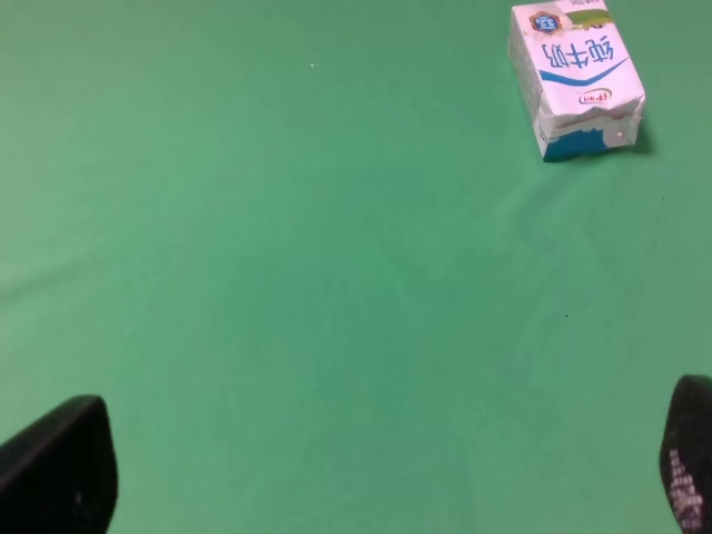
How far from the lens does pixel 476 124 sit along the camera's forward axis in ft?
1.533

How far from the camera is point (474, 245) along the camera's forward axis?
414 mm

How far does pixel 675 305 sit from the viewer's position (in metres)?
0.389

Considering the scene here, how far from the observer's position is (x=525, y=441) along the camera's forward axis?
1.144ft

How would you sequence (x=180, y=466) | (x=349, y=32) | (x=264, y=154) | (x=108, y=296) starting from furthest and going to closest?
(x=349, y=32) → (x=264, y=154) → (x=108, y=296) → (x=180, y=466)

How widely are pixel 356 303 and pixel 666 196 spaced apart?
0.688ft

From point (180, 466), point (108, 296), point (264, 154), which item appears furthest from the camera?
point (264, 154)

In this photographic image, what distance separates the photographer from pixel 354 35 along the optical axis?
0.519 m

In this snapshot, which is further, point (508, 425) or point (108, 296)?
point (108, 296)

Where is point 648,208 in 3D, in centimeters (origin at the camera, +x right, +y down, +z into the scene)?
(18.3, -3.4, 42.6)

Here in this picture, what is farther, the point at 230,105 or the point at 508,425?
the point at 230,105

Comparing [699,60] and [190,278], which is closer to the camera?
[190,278]

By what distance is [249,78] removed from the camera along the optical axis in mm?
496

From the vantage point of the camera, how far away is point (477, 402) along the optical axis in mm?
360

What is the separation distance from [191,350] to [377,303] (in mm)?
109

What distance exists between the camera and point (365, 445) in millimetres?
349

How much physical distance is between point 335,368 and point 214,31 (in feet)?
0.977

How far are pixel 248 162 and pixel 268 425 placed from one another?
0.598 feet

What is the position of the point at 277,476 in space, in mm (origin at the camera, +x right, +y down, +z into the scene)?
(-39, 107, 342)

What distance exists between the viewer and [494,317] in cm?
38.7

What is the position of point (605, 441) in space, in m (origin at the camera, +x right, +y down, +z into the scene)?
(0.128, 0.091, 0.348)

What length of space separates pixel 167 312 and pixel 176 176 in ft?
0.334

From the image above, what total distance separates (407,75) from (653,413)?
11.09 inches
